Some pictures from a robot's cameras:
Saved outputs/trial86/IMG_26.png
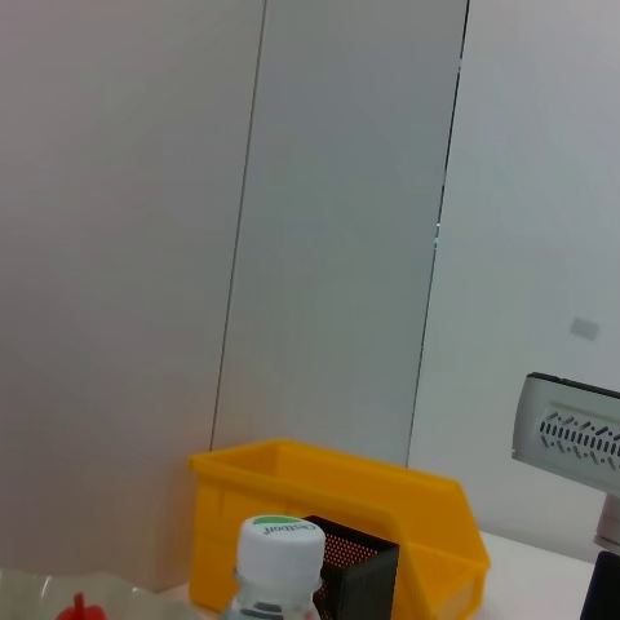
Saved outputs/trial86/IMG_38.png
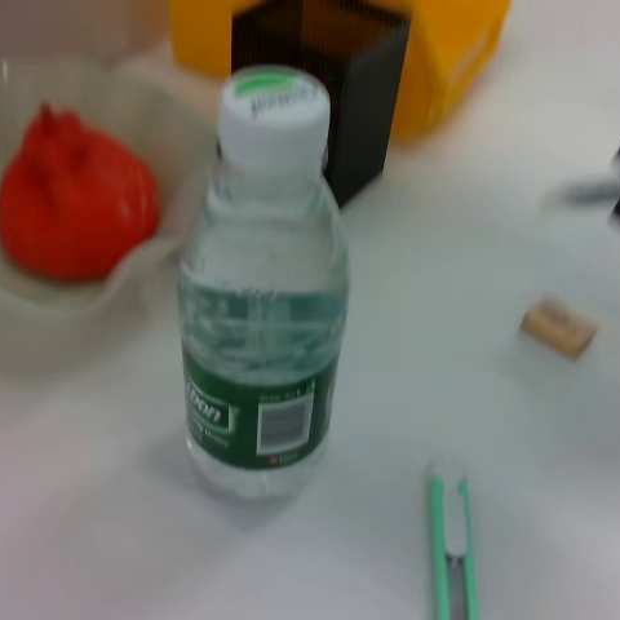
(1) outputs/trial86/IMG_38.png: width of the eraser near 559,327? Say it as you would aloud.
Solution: Three centimetres
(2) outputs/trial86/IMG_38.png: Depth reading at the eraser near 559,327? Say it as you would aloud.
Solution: Forty centimetres
